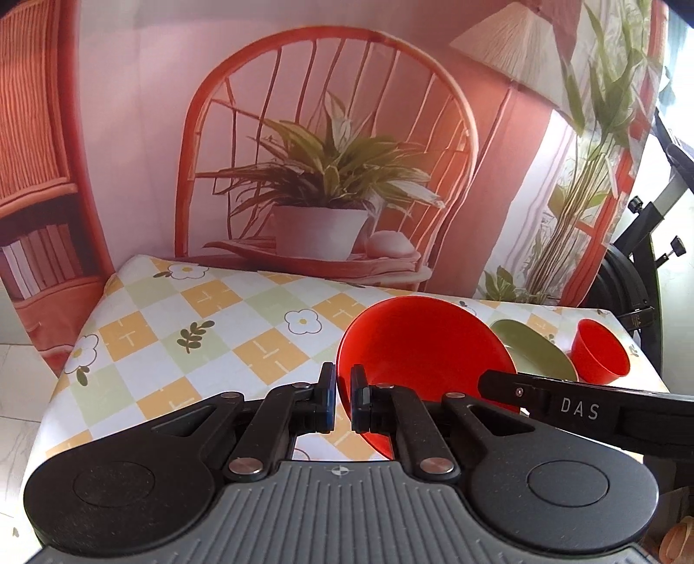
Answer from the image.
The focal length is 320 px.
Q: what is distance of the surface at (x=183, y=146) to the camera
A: 31.7 cm.
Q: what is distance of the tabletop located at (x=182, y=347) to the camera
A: 29.5 cm.
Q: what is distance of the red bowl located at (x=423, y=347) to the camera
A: 21.4 cm.
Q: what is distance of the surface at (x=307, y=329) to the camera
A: 35.0 cm.
